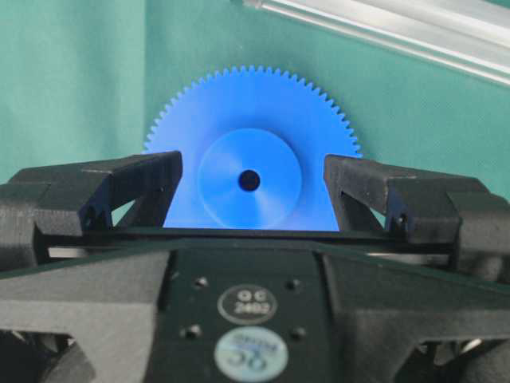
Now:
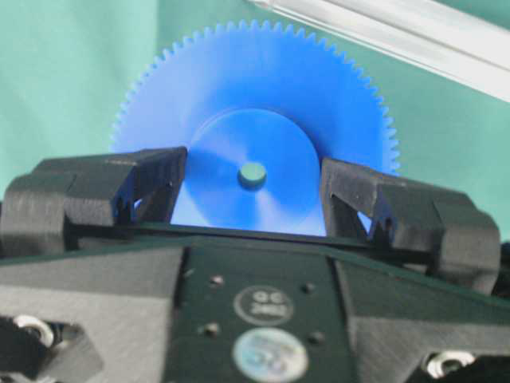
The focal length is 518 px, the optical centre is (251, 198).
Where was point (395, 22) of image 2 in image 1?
[396, 13]
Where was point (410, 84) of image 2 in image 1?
[413, 84]
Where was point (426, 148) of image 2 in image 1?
[432, 154]
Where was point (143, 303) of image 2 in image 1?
moved
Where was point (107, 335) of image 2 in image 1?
moved
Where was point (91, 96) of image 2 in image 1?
[75, 88]
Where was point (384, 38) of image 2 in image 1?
[384, 31]
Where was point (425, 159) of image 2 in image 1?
[430, 165]
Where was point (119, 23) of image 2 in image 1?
[109, 13]
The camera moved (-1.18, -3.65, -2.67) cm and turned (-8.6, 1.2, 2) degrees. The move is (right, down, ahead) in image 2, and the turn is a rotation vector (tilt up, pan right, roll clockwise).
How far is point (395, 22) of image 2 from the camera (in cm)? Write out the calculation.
Same point in image 1: (396, 13)
Lens distortion: small
Without the rotation = (396, 13) rotated by (8.6, -1.2, -2) degrees = (386, -84)
Disparity in y = -84 - 22 = -106 px
Pixels from centre = -84 - 198 = -282 px
Depth = (focal length × move down - pixels from centre × move ahead) / disparity = (518 × (-3.65) - (-282) × (-2.67)) / (-106) = (-1890.7 - 752.94) / (-106) = -2643.64 / (-106) = 24.9 cm
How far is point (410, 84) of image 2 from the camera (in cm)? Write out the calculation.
Same point in image 1: (413, 84)
Lens distortion: small
Without the rotation = (413, 84) rotated by (8.6, -1.2, -2) degrees = (403, -6)
Disparity in y = -6 - 84 = -90 px
Pixels from centre = -6 - 198 = -204 px
Depth = (focal length × move down - pixels from centre × move ahead) / disparity = (518 × (-3.65) - (-204) × (-2.67)) / (-90) = (-1890.7 - 544.68) / (-90) = -2435.38 / (-90) = 27.1 cm
